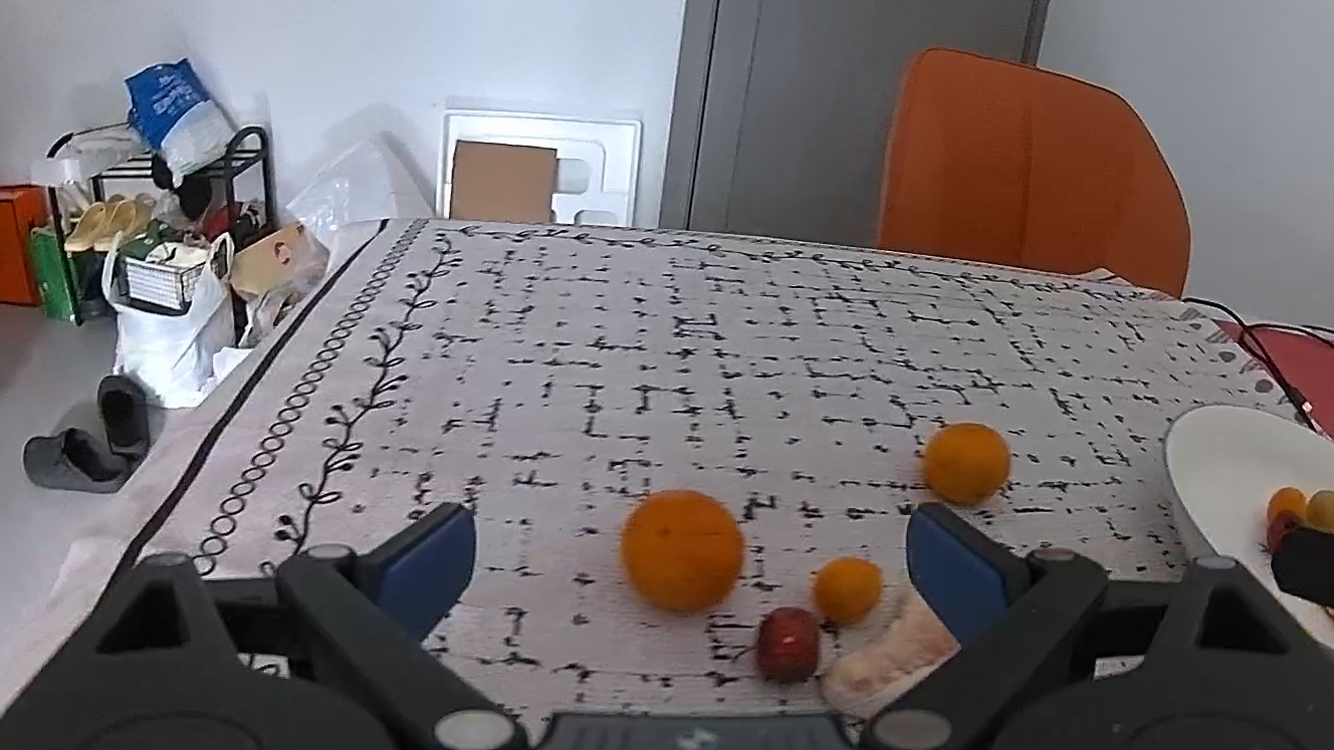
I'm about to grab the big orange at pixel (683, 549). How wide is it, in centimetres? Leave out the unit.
4.2
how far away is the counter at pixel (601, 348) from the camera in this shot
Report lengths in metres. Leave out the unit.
0.389
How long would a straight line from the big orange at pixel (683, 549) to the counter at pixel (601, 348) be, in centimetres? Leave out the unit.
17.2
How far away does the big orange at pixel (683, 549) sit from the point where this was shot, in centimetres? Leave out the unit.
23.5
